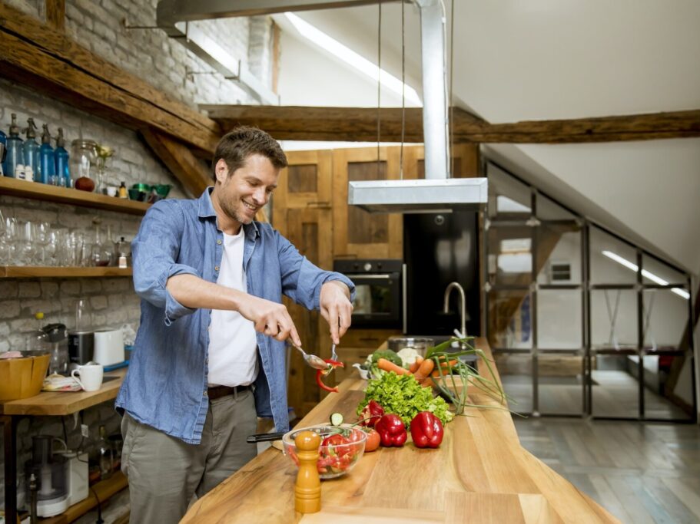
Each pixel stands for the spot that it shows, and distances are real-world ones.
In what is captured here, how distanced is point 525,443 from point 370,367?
2.73 meters

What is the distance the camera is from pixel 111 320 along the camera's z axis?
4.08 m

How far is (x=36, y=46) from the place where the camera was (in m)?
2.95

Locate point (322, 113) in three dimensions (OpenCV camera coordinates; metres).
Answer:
(-0.23, -1.24, 5.02)

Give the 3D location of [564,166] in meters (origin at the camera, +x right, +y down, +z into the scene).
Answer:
(1.80, -0.81, 5.14)

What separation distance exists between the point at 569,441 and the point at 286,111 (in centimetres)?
364

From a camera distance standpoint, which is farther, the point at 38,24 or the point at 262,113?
the point at 262,113

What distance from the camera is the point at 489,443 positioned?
1904 millimetres

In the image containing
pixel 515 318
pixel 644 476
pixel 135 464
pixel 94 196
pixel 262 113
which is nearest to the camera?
pixel 135 464

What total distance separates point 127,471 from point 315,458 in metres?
0.80

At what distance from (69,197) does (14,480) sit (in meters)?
1.46

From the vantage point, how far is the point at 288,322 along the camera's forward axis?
4.95 ft

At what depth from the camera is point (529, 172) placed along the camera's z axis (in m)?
5.66

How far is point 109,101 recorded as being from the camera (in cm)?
358

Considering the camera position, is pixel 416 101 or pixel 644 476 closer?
pixel 644 476

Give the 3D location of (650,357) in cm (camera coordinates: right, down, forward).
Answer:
(292, 94, 597)

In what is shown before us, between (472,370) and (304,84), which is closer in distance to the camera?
(472,370)

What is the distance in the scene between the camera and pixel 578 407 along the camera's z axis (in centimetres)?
596

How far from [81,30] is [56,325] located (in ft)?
5.89

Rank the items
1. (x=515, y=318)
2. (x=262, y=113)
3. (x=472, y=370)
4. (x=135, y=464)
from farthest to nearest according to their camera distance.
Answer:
(x=515, y=318) → (x=262, y=113) → (x=472, y=370) → (x=135, y=464)

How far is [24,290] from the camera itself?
10.7 ft

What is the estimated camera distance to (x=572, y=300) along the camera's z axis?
6049 mm

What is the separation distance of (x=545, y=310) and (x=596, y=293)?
1.68ft
